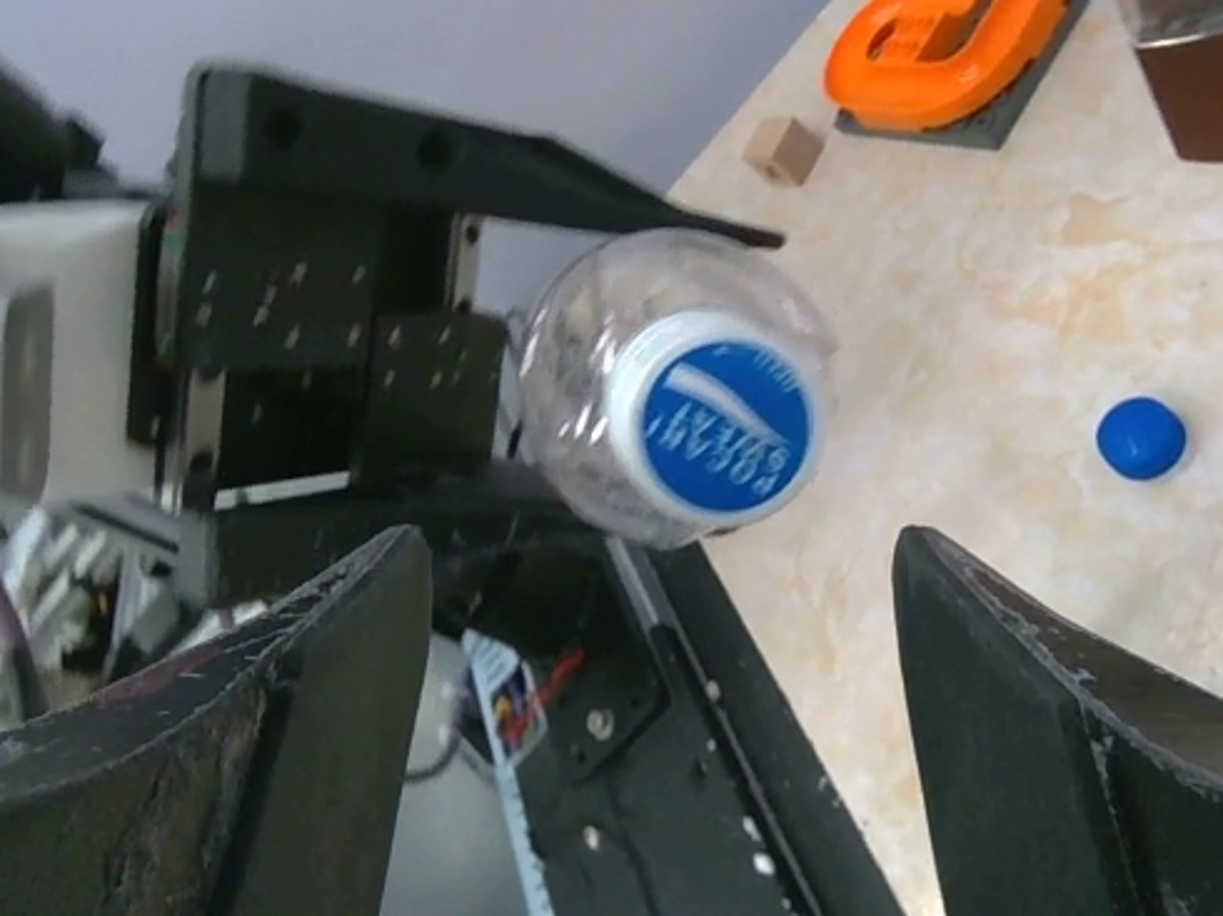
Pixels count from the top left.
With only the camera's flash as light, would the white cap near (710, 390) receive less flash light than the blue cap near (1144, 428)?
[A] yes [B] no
B
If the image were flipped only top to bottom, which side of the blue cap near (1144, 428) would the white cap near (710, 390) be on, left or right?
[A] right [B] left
B
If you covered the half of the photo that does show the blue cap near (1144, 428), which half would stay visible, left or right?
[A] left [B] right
A
